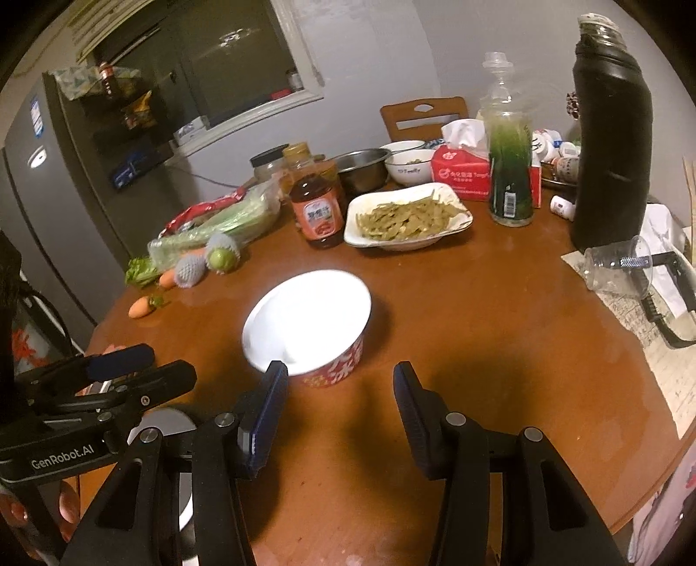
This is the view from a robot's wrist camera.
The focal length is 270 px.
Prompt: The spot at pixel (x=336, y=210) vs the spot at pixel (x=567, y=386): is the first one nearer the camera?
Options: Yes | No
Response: No

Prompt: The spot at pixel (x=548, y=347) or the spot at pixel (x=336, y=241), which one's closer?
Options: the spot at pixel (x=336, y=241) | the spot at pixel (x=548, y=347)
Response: the spot at pixel (x=548, y=347)

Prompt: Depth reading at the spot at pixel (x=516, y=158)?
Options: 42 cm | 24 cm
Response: 24 cm

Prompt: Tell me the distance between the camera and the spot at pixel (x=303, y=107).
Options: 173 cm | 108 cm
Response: 108 cm

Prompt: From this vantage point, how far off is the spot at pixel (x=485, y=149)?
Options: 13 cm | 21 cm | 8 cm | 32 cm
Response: 32 cm

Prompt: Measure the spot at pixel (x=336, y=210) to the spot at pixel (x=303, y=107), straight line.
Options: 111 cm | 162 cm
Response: 111 cm

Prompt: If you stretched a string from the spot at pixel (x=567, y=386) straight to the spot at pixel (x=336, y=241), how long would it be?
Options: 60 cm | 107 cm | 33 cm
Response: 33 cm

